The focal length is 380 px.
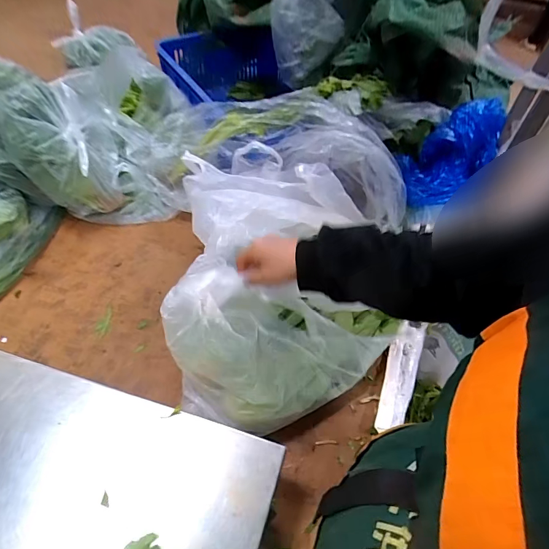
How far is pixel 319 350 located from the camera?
0.618m

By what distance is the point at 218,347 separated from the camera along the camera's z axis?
521mm

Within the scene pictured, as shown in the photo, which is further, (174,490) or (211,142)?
(211,142)

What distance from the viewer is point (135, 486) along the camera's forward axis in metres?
0.440

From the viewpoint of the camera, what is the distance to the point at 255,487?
44.0cm

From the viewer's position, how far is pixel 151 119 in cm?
96.8

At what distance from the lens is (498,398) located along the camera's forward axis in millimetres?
236

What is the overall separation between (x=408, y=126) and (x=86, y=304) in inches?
30.18

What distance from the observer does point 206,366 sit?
53.6 cm

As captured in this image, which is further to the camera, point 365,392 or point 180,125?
point 180,125

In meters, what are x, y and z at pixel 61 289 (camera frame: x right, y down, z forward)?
(-0.424, 0.030, 0.766)

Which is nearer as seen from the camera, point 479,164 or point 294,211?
point 294,211

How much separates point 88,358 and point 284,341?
0.351 m

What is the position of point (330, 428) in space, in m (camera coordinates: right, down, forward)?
(0.090, 0.249, 0.622)

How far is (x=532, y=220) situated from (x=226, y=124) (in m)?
0.643

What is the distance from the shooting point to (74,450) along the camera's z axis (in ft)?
1.500

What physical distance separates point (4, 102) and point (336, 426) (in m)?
0.811

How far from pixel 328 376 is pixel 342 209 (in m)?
0.337

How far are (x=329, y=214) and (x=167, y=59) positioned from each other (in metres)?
0.686

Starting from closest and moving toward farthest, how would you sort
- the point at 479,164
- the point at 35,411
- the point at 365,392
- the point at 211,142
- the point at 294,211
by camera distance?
the point at 35,411, the point at 365,392, the point at 294,211, the point at 479,164, the point at 211,142

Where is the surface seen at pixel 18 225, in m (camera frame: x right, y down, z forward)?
(-0.508, -0.098, 0.763)

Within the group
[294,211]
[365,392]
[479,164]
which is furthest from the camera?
[479,164]

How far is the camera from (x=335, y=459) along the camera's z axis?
0.589 meters
